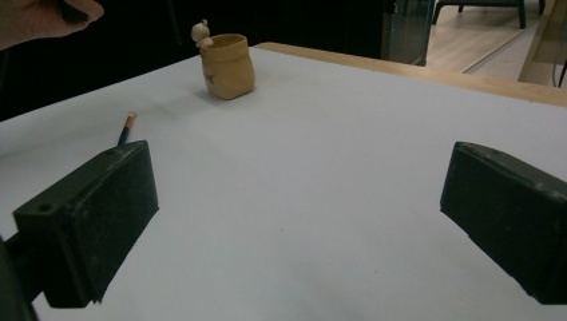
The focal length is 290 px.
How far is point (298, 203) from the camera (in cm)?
24.4
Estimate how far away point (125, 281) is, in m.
0.204
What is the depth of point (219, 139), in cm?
34.7
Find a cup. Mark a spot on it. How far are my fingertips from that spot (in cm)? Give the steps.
Where the fingertips would meet: pixel (305, 177), depth ≈ 11.2 cm
Cup: pixel (228, 66), depth ≈ 40.5 cm
Ahead = object depth − fingertip depth = 40.5 − 11.2 = 29.3 cm
Right of the fingertips ≈ -8.5 cm
Down from the fingertips ≈ -13.8 cm
Straight-line distance = √(ahead² + right² + down²) = √(29.3² + (-8.5)² + (-13.8)²) = 33.5 cm
